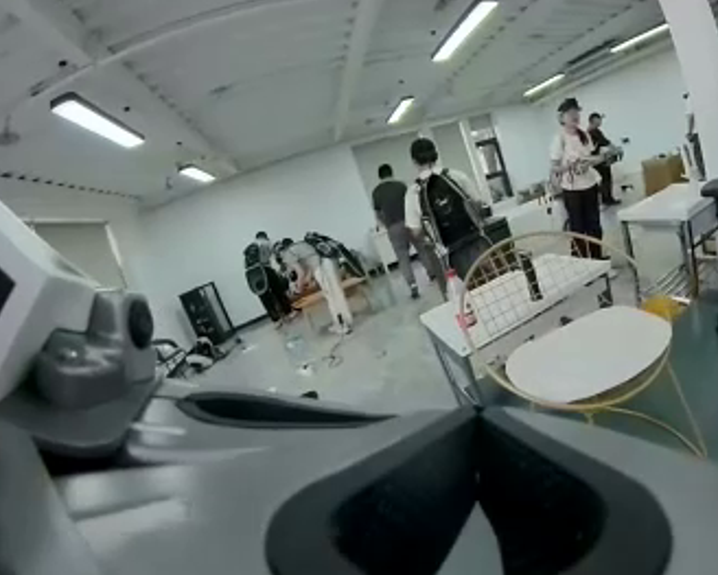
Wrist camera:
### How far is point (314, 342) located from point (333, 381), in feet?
4.1

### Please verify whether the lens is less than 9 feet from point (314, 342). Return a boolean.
false

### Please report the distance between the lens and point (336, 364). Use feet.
11.2

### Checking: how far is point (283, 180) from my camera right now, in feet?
19.2

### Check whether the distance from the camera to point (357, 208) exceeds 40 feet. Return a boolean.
false

